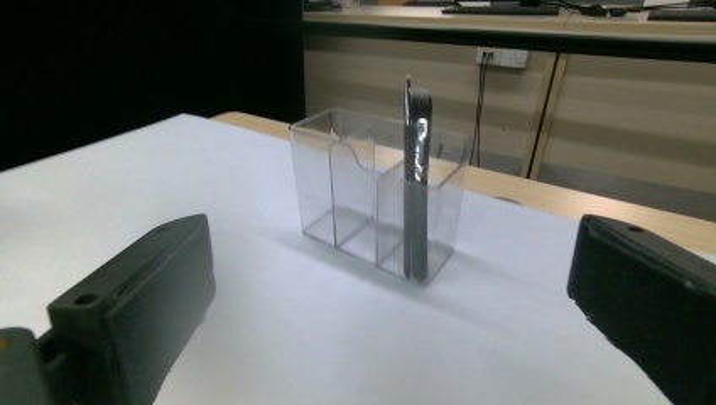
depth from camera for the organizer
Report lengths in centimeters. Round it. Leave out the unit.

27

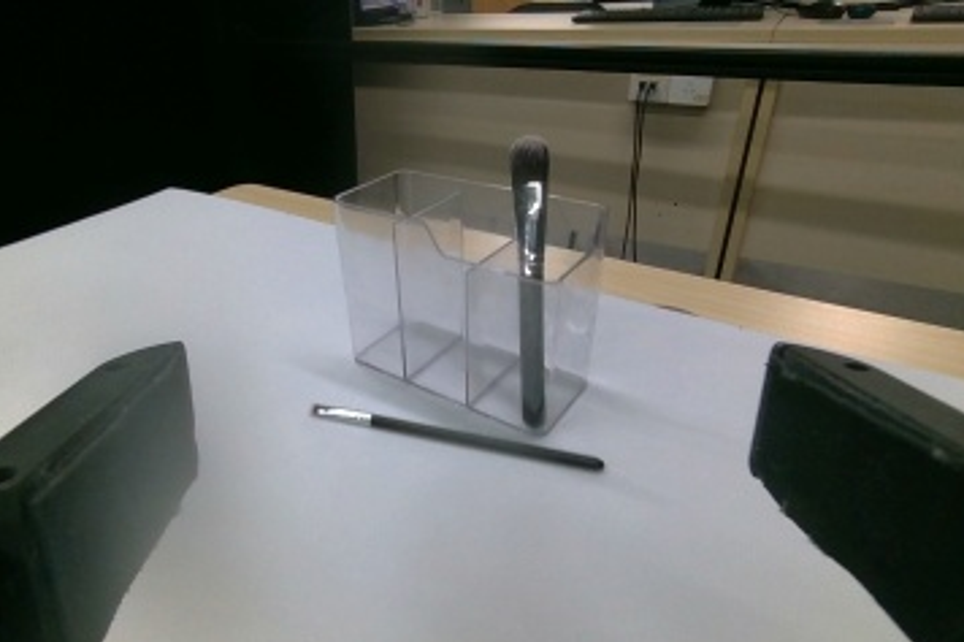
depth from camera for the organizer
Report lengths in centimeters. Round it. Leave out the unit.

31

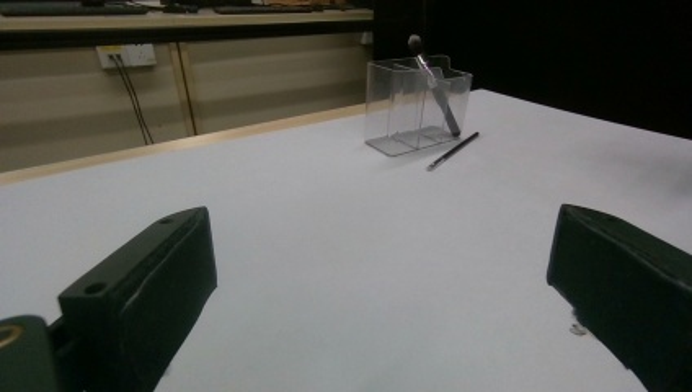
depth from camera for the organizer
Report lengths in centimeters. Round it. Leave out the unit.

41

